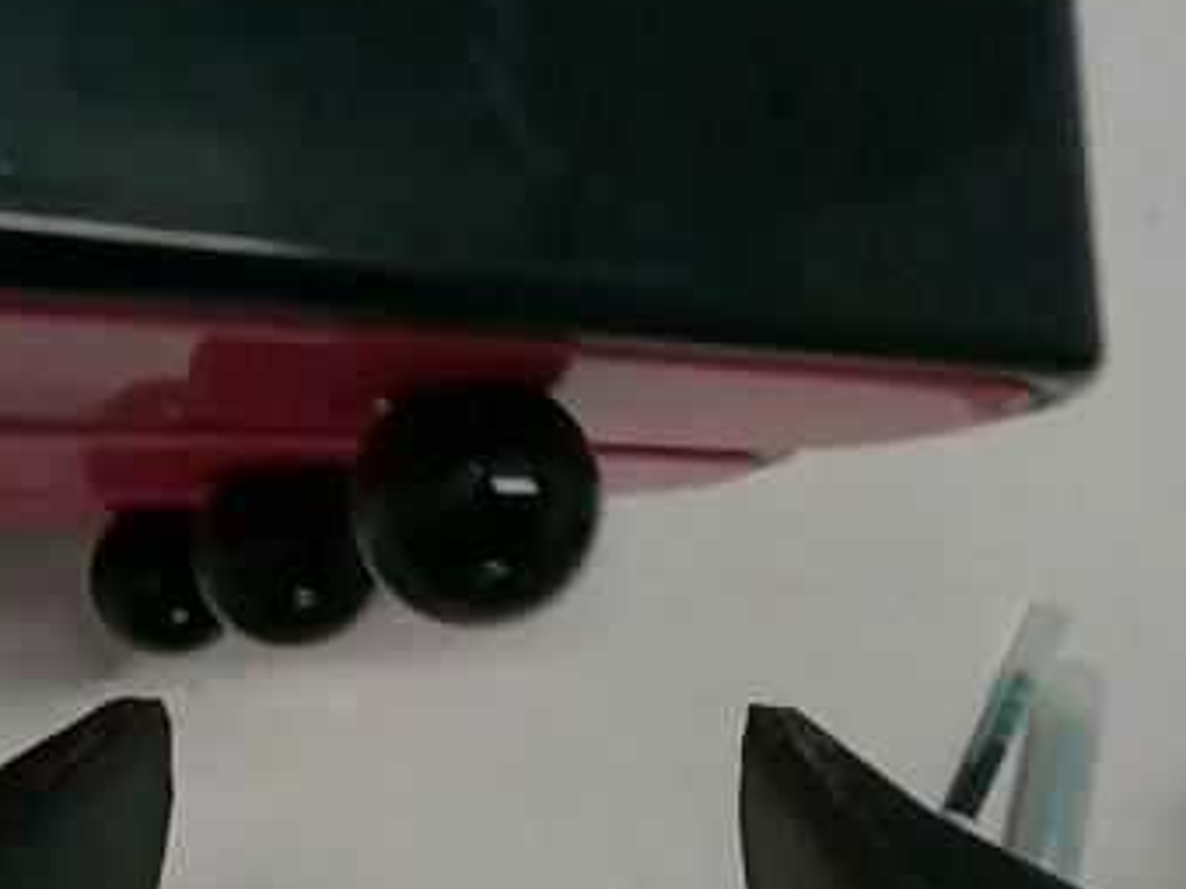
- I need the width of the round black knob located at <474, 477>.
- Best guess: 2.8 cm.
